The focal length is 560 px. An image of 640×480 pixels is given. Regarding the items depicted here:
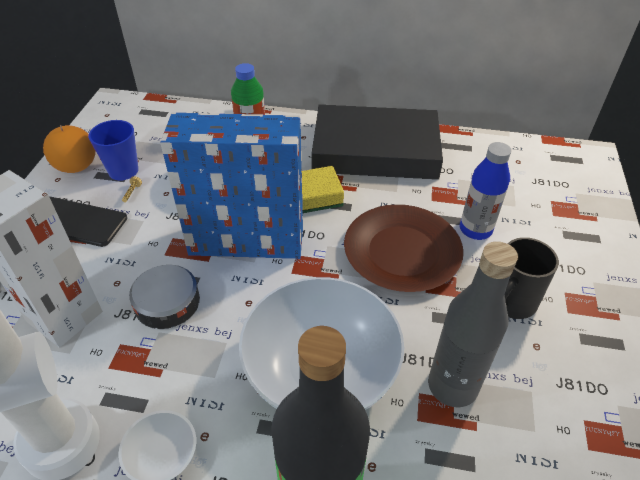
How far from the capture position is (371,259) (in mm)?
791

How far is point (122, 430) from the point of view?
62.3 cm

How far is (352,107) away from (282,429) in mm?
691

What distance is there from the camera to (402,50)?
1.10 metres

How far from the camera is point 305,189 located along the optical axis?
0.85 metres

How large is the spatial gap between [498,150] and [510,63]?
431 millimetres

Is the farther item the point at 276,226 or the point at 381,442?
the point at 276,226

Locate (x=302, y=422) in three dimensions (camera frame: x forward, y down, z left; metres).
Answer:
(0.392, 0.127, 0.012)

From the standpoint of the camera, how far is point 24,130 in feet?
6.94

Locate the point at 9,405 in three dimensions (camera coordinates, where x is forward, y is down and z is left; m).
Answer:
(0.485, 0.143, 0.269)

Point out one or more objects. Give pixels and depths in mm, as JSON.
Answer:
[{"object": "bowl", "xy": [321, 307], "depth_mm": 714}, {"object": "bottle", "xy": [473, 329], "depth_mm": 540}]

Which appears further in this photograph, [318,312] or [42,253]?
[318,312]

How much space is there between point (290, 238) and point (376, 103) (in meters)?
0.54

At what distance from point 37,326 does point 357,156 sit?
20.31 inches

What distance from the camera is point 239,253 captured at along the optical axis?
2.603 feet

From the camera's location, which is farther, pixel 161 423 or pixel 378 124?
pixel 378 124

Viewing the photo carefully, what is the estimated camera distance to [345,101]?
120.4 centimetres

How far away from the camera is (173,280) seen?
2.377 feet
